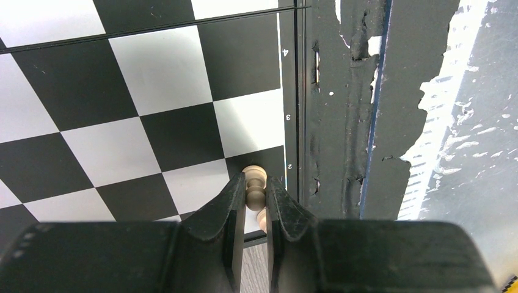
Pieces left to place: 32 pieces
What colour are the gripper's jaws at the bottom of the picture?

Black

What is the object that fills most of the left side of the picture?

It is a checkered black and white board, like a chessboard.

The board near column 165, row 67, left or right of the fingertips, and how much? Roughly is fine.

Centering the tool tip on the board near column 165, row 67 calls for a sideways translation of 4 cm left.

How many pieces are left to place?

32 pieces

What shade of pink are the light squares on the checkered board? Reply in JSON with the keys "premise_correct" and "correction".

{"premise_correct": false, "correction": "The light squares are white, not pink."}

